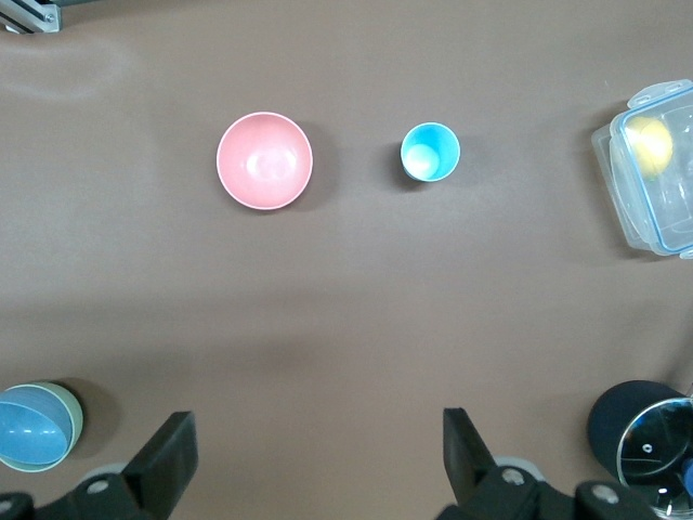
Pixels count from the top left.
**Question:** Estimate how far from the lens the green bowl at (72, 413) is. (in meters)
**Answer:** approx. 0.631 meters

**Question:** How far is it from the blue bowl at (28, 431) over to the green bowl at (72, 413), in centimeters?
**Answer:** approx. 5.8 centimeters

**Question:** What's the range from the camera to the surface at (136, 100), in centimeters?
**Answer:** approx. 63.7 centimeters

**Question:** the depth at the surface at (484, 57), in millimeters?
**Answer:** approx. 615 millimeters

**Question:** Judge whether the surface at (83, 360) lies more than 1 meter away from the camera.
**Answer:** nope

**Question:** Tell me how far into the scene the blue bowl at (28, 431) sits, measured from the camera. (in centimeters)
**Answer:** approx. 61.1 centimeters

